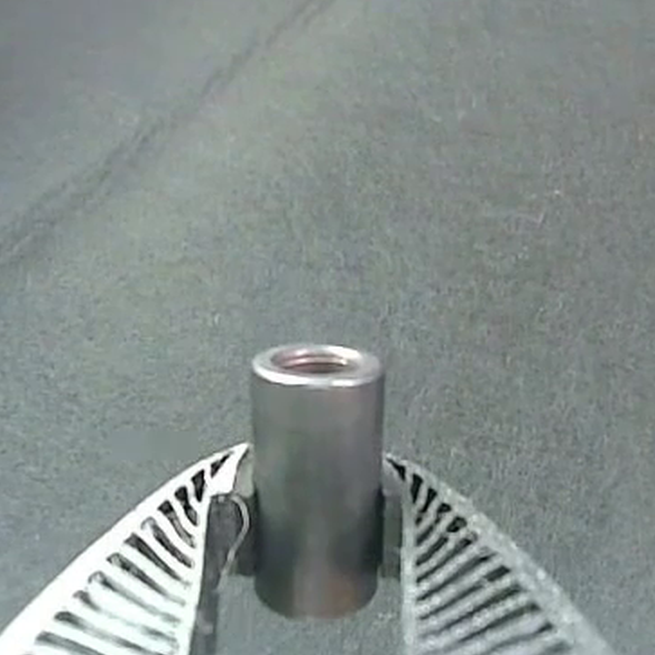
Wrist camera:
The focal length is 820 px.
the grey sleeve located at <316, 473> grasp width:
1.9 cm
the grey sleeve located at <316, 473> overall length:
4.1 cm
